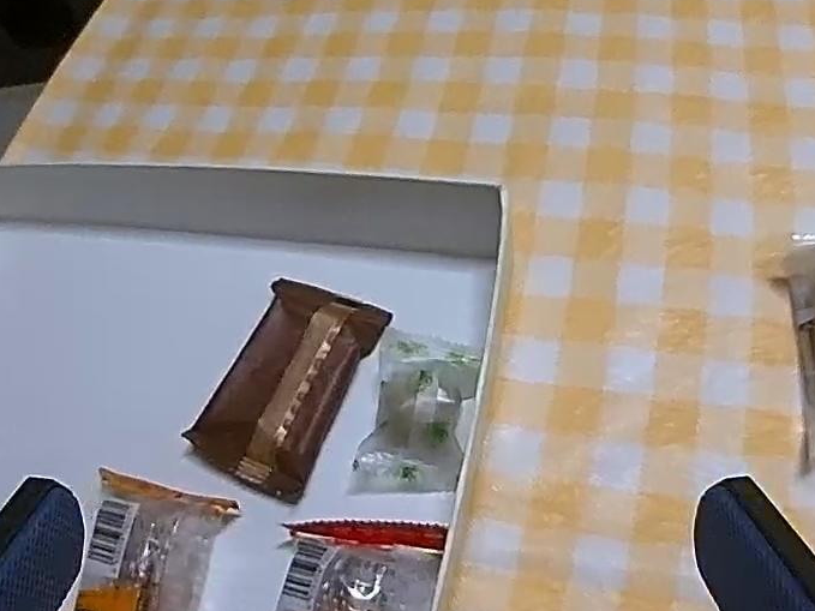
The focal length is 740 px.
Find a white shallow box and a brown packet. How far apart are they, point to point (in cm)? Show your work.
White shallow box: pixel (55, 319), depth ≈ 35.7 cm
Brown packet: pixel (263, 427), depth ≈ 28.7 cm
Difference in the image plane ≈ 12.8 cm
Depth difference = 35.7 − 28.7 = 7.0 cm
Distance = √(difference in the image plane² + depth difference²) = √(12.8² + 7.0²) = 14.6 cm
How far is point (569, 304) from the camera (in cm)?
30.3
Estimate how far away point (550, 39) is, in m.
0.380
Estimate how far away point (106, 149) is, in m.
0.418
